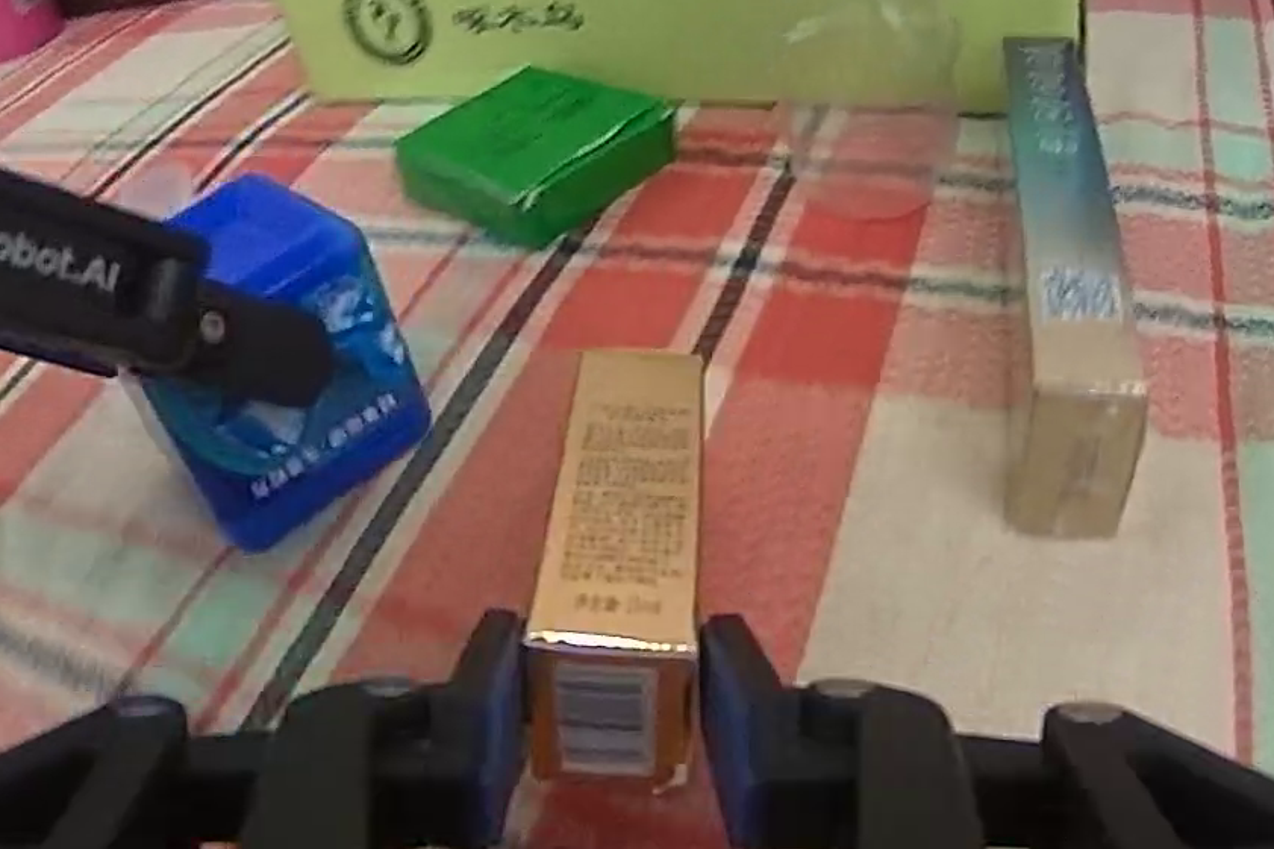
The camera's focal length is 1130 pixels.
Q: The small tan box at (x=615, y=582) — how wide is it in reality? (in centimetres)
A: 1.9 centimetres.
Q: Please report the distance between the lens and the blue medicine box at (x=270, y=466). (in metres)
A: 0.221 metres.
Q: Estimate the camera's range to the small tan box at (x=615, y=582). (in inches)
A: 5.2 inches.
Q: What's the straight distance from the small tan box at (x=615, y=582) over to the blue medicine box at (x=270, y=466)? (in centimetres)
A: 11.2 centimetres.
